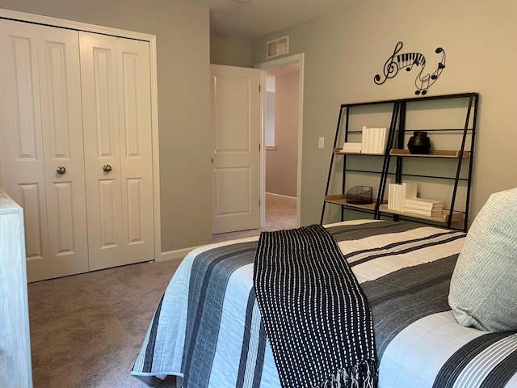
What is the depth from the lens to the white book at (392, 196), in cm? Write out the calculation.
Edges: (393, 183), (391, 210)
True size parallel to the image plane ~ 21.5 cm
Size in pixels = sqrt((393 - 391)**2 + (210 - 183)**2) = 27 px
Focal length ~ 380 px
Distance from the camera = focal length * true size / size in pixels = 380 * 21.5 / 27 = 302.6 cm
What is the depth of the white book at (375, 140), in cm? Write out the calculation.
Edges: (375, 127), (375, 153)
True size parallel to the image plane ~ 21.9 cm
Size in pixels = 153 - 127 = 26 px
Distance from the camera = focal length * true size / size in pixels = 380 * 21.9 / 26 = 320.1 cm
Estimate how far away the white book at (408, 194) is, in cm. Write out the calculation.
Edges: (404, 182), (404, 204)
True size parallel to the image plane ~ 17.5 cm
Size in pixels = 204 - 182 = 22 px
Distance from the camera = focal length * true size / size in pixels = 380 * 17.5 / 22 = 302.3 cm
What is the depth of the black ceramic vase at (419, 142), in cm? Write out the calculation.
Edges: (407, 144), (431, 144)
True size parallel to the image plane ~ 18.8 cm
Size in pixels = 431 - 407 = 24 px
Distance from the camera = focal length * true size / size in pixels = 380 * 18.8 / 24 = 297.7 cm
